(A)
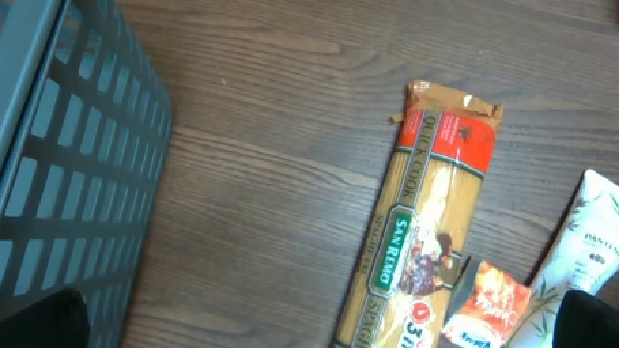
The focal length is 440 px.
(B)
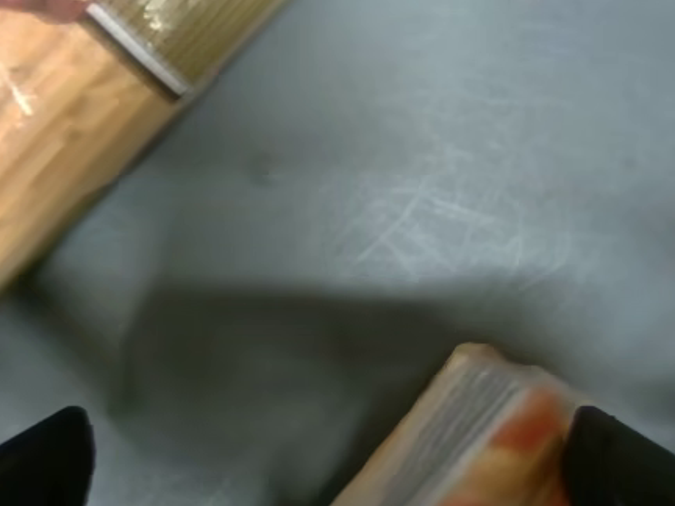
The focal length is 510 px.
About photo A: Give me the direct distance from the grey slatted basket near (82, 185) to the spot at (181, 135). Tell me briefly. About 18.1 cm.
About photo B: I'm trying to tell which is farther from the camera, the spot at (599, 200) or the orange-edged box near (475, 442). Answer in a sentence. The farther one is the spot at (599, 200).
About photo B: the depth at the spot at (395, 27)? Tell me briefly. Somewhere near 9.6 cm.
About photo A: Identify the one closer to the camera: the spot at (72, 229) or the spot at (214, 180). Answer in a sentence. The spot at (72, 229) is closer.
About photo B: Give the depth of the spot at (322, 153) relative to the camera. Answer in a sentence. The camera is 9.9 cm from the spot at (322, 153).
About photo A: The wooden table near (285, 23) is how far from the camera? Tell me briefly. Close to 44.4 cm.
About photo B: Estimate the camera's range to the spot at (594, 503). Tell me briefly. Depth: 8.4 cm.
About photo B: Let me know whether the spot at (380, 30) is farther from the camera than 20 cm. no
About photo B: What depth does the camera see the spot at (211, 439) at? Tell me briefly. About 10.7 cm.
